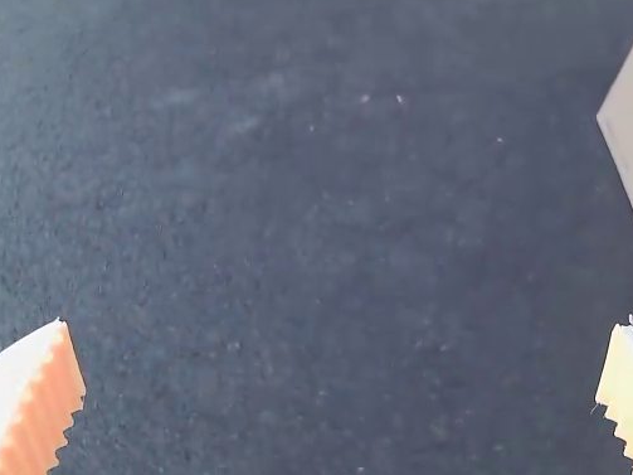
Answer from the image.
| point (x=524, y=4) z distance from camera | 42 centimeters |
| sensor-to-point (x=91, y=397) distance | 33 centimeters |
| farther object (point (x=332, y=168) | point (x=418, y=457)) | Point (x=332, y=168) |
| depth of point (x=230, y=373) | 33 centimeters |
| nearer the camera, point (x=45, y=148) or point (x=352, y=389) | Point (x=352, y=389) |
